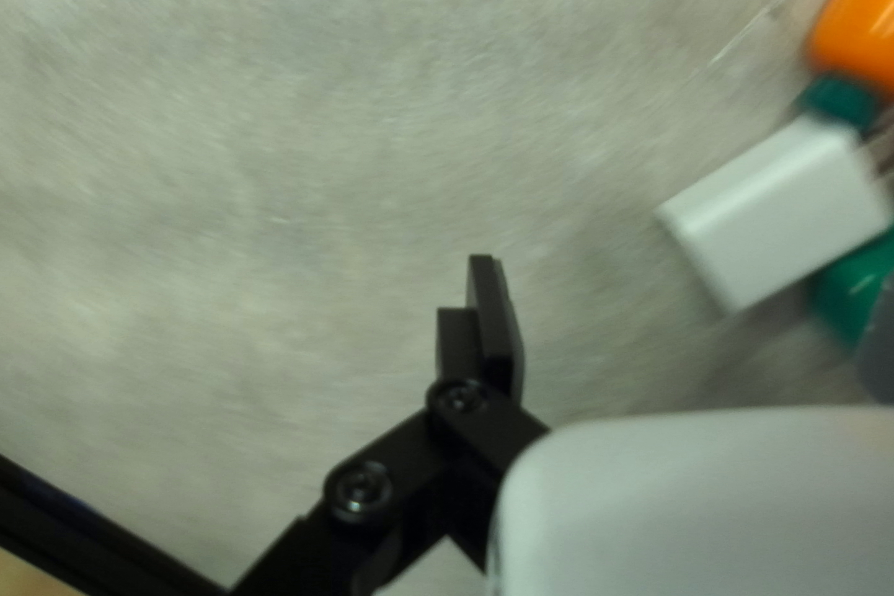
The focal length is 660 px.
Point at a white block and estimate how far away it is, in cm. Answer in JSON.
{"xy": [780, 213], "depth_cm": 19.6}
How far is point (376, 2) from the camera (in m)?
0.195
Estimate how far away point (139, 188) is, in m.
0.218
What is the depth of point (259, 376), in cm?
24.7
